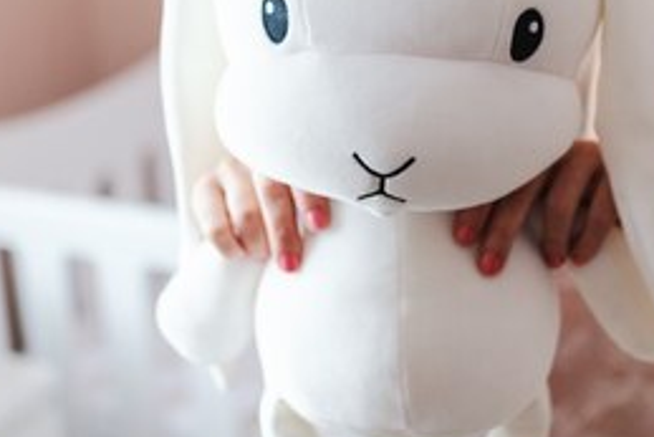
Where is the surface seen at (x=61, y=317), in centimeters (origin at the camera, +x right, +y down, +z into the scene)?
(-28, 10, 142)

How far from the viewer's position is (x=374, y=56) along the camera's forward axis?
639mm

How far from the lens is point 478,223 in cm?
73

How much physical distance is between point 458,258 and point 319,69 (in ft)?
0.48

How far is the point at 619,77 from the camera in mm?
705

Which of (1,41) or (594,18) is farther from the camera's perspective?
(1,41)

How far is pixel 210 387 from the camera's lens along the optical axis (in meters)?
1.34

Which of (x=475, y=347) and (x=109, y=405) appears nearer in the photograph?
(x=475, y=347)

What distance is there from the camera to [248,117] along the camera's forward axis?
68 centimetres

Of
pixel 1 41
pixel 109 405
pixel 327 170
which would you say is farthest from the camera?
pixel 1 41

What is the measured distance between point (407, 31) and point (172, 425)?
868 millimetres

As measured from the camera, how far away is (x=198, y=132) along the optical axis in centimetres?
83

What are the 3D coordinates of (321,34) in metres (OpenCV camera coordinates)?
(0.00, -0.09, 0.65)

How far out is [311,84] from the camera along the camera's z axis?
65 centimetres

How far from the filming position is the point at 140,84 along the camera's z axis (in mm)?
1810

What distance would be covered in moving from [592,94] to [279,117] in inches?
9.8

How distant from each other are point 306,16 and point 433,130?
9 cm

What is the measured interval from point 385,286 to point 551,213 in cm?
11

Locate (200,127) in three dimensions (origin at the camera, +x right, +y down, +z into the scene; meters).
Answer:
(-0.08, -0.06, 0.83)

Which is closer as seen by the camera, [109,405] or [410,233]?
[410,233]

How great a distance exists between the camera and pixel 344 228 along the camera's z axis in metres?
0.74

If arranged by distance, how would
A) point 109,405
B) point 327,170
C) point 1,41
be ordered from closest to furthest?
point 327,170 → point 109,405 → point 1,41

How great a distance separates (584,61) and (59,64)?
1389 millimetres
